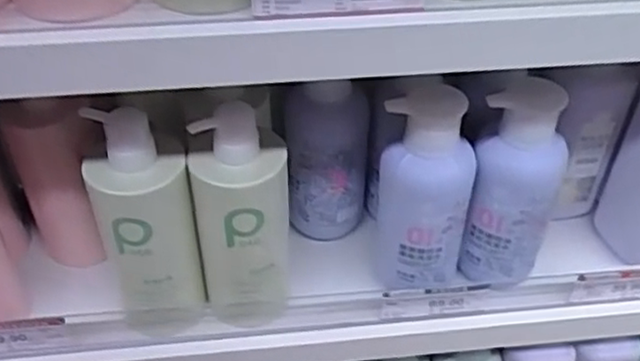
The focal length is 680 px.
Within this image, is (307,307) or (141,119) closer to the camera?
(141,119)

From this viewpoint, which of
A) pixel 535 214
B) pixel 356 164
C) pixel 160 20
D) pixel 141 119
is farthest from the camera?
pixel 356 164

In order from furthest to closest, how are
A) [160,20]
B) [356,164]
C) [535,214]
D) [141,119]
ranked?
[356,164], [535,214], [141,119], [160,20]

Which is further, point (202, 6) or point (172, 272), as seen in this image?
point (172, 272)

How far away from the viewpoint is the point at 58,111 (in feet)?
1.75

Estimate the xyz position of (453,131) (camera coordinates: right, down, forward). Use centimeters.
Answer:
(10.5, -3.9, 53.5)

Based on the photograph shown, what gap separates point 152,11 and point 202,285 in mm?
269

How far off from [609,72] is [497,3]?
0.764 feet

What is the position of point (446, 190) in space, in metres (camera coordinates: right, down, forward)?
(0.102, 0.008, 0.545)

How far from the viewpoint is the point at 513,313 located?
0.64 m

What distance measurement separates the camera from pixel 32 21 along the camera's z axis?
39.3cm

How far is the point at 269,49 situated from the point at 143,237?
21.4 cm

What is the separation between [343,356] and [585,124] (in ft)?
1.02

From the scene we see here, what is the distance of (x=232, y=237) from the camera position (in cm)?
54.6

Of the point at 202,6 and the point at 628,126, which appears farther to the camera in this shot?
the point at 628,126

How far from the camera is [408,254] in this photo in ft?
1.95

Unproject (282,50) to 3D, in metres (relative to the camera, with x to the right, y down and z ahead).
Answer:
(-0.022, -0.075, 0.392)

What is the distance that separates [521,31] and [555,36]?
21 mm

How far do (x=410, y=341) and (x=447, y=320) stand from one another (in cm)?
4.0

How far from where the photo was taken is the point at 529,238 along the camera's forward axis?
600 millimetres

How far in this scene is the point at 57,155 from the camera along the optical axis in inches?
22.21

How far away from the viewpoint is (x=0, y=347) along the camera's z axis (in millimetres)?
585

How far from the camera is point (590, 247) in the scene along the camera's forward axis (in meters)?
0.73
